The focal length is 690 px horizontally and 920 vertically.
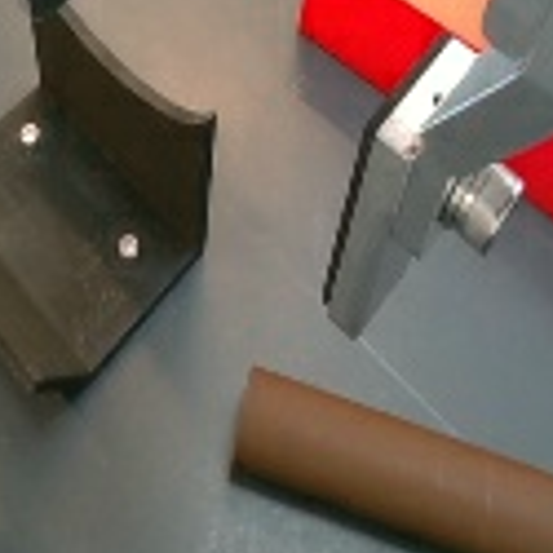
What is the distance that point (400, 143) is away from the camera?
0.109 metres

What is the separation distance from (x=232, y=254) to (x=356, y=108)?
106 millimetres

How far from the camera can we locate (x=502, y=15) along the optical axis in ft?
0.328

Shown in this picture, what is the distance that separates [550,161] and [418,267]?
0.077 m

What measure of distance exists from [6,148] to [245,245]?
130mm

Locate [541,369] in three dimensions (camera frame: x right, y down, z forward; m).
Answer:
(0.121, 0.032, 0.345)

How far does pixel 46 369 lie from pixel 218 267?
3.93 inches

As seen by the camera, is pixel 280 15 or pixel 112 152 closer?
pixel 112 152

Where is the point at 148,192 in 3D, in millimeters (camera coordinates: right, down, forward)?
(-64, -32, 340)

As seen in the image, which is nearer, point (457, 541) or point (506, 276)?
point (457, 541)

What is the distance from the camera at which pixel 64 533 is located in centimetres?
27.7

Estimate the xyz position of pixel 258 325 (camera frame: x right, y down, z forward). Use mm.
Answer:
(-9, 17, 331)

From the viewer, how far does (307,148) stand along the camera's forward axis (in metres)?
0.381

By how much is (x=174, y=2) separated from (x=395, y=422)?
23.5 cm

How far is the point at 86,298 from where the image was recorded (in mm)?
315

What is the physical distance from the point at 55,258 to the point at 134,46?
12.4 centimetres

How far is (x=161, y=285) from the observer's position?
32.5 centimetres

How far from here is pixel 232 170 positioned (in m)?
0.368

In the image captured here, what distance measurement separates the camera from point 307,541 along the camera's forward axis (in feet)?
0.962

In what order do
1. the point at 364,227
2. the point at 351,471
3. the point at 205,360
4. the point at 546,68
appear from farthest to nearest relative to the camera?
the point at 205,360 → the point at 351,471 → the point at 364,227 → the point at 546,68

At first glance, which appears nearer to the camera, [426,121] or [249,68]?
[426,121]

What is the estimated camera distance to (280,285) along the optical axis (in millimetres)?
343

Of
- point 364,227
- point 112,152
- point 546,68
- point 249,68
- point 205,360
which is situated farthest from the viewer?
point 249,68
